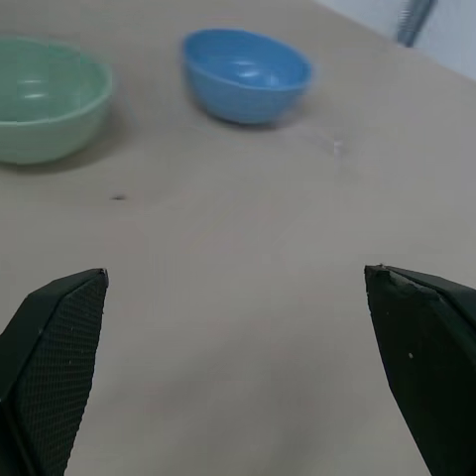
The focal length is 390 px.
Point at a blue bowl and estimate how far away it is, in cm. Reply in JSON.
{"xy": [245, 76], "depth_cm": 41.6}
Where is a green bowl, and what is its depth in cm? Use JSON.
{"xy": [25, 81], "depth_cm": 32.5}
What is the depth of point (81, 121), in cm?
26.8
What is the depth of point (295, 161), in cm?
35.6
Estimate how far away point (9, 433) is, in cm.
5.7
